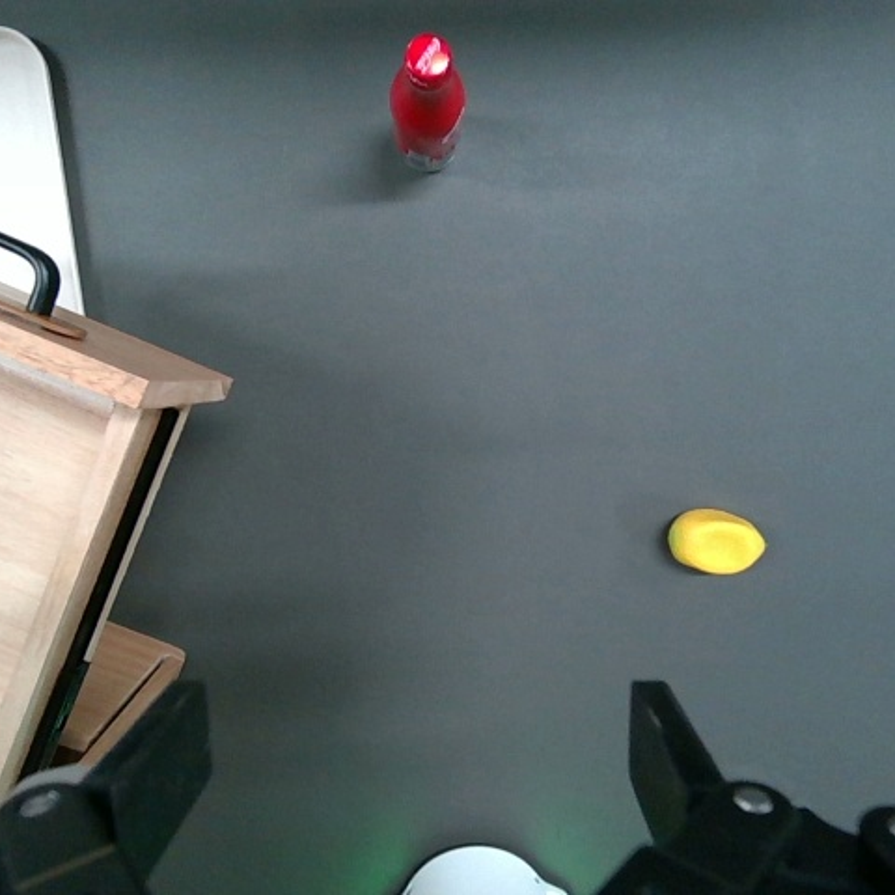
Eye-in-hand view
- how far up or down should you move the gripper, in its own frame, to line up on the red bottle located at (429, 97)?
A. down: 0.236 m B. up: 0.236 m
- B. up: 0.236 m
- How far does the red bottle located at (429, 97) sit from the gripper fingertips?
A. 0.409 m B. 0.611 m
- A. 0.409 m
